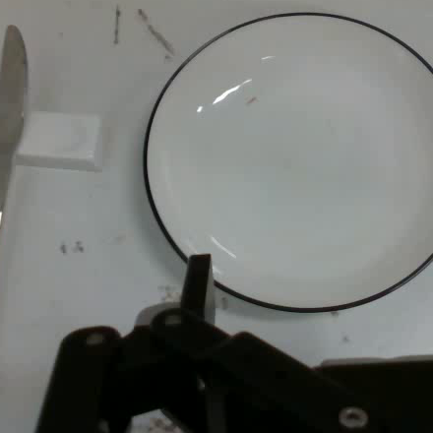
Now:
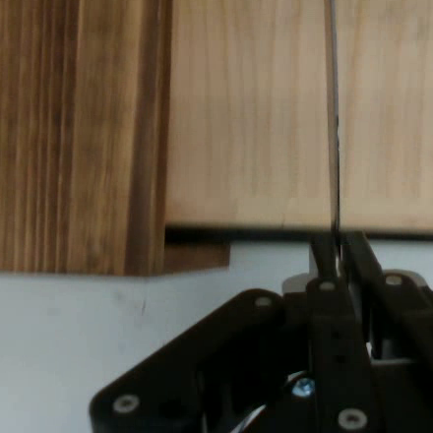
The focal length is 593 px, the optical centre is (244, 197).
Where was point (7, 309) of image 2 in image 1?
out of view
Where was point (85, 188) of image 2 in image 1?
out of view
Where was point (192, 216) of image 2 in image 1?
out of view
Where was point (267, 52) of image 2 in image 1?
out of view
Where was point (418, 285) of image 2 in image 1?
on the gripper
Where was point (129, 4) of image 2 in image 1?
out of view
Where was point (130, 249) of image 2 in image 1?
out of view
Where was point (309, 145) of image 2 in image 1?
out of view
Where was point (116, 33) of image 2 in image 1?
out of view
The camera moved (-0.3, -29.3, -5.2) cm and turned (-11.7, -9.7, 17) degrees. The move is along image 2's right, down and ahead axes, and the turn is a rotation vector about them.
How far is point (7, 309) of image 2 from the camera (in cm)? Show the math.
In image 1: out of view, so can't triangulate
Depth ≈ 48.8 cm
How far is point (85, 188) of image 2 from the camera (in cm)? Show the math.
In image 1: out of view, so can't triangulate
Depth ≈ 32.7 cm
